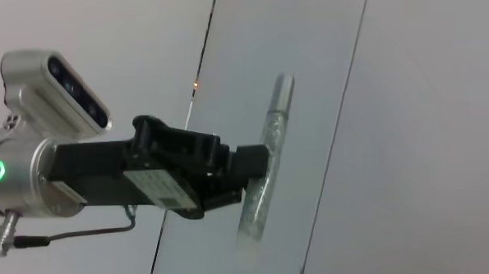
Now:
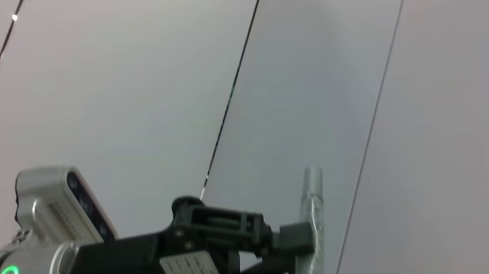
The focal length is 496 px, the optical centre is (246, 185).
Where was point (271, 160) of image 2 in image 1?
[259, 57]
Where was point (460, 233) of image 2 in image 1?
[446, 119]
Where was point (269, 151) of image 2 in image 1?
[257, 48]
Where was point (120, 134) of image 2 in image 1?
[101, 36]
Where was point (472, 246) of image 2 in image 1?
[458, 131]
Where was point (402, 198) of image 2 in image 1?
[390, 88]
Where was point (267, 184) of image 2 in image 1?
[256, 83]
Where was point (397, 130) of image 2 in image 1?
[387, 16]
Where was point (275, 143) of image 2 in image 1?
[263, 38]
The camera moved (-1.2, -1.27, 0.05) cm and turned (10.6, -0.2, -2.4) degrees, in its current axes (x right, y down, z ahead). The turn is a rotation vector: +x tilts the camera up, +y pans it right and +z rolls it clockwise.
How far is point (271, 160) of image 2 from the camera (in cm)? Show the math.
Match in image 1: (259, 57)
Lens distortion: small
Corrected for the turn = (259, 57) rotated by (-10.6, 0.2, 2.4) degrees = (264, 152)
Shift in y = 152 - 160 = -8 px, too small to triangulate
Estimated depth ≈ 83.8 cm
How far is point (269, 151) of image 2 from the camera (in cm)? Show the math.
Match in image 1: (257, 48)
Lens distortion: small
Corrected for the turn = (257, 48) rotated by (-10.6, 0.2, 2.4) degrees = (262, 144)
Shift in x = 262 - 269 = -7 px, too small to triangulate
Estimated depth ≈ 85.3 cm
